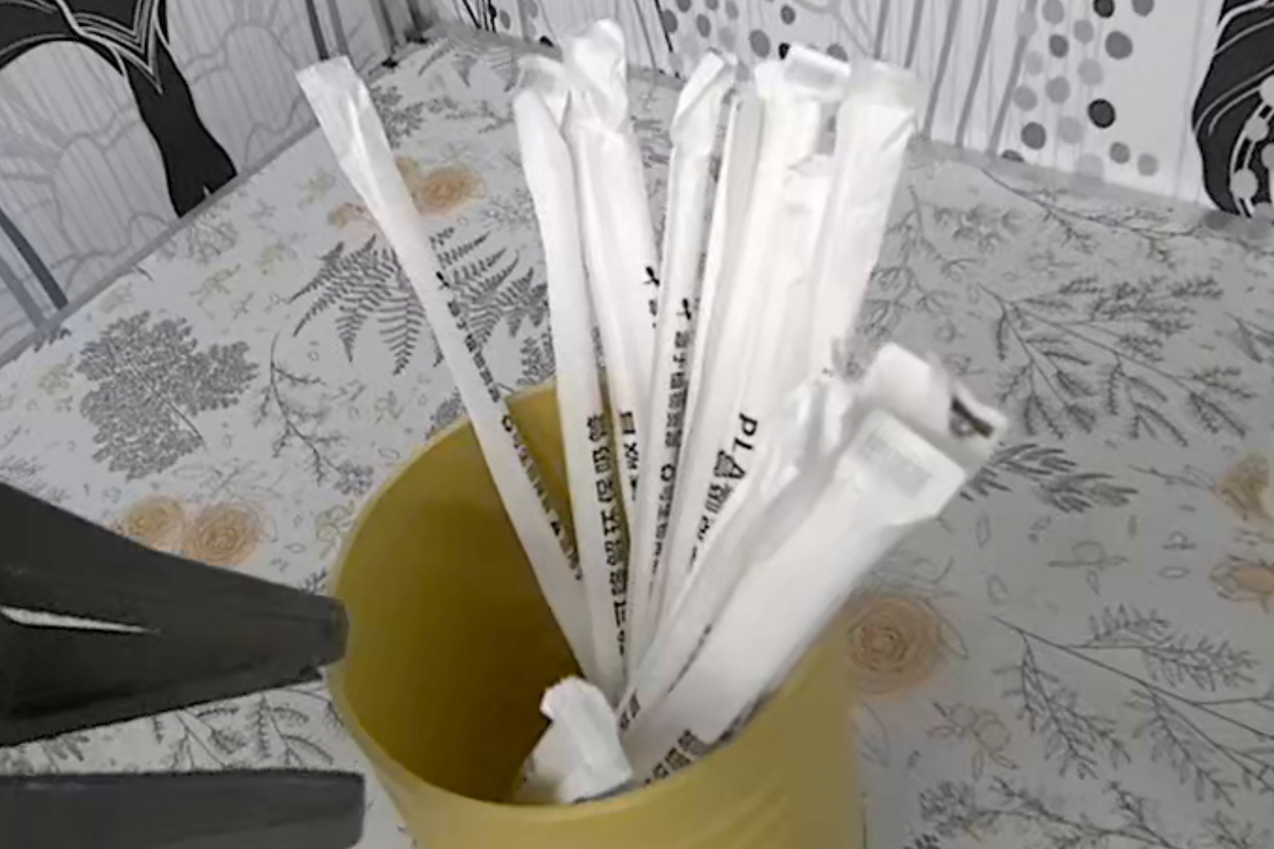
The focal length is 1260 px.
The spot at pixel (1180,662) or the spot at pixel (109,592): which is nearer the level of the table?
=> It's the spot at pixel (1180,662).
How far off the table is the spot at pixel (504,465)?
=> It's 14.7 centimetres up.
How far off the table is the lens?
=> It's 36.0 centimetres up.
